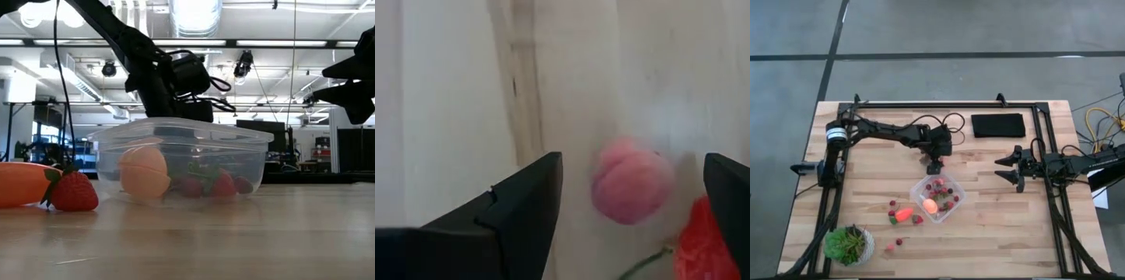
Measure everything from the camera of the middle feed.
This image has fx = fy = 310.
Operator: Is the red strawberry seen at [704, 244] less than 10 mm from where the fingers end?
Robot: No.
